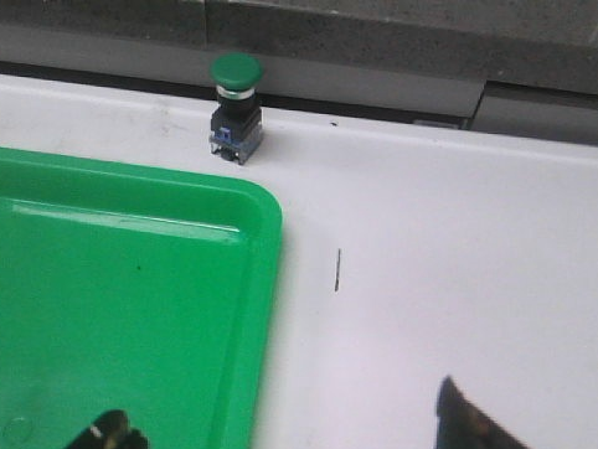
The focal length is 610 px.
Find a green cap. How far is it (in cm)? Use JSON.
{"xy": [236, 71], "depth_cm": 44.0}
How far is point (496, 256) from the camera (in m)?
0.449
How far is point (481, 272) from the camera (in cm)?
43.8
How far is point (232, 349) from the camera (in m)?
0.372
